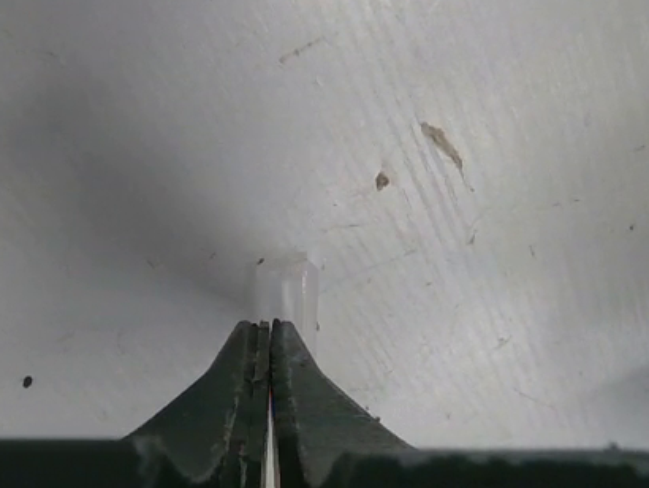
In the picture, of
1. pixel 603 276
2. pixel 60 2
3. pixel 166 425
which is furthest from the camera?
pixel 603 276

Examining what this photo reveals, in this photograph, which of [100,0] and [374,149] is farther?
[374,149]

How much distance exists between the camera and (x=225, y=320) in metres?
0.16

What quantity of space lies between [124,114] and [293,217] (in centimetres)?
4.6

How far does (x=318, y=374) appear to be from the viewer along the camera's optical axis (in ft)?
0.35

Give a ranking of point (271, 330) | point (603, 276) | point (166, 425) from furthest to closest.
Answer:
point (603, 276), point (271, 330), point (166, 425)

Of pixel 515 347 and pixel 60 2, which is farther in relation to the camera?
pixel 515 347

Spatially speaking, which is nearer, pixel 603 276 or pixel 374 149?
pixel 374 149

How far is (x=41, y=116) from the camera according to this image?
0.429ft

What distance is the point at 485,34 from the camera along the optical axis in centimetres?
14.0

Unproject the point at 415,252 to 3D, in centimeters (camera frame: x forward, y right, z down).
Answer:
(16.0, 2.3, 0.2)

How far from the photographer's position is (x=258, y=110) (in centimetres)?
13.9

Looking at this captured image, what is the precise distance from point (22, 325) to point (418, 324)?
10.3 cm

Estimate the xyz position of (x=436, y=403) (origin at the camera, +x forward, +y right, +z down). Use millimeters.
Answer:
(182, 32, 46)

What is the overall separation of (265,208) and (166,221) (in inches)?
0.93

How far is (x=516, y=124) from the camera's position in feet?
0.49

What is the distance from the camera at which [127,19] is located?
126mm

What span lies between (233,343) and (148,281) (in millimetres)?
40

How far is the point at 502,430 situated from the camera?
7.52 inches

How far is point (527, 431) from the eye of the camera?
19.3 cm

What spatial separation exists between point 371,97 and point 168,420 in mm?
88

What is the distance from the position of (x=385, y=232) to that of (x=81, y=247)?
0.07 metres

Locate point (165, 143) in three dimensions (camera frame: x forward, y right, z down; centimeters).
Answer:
(13.8, -3.6, -2.3)
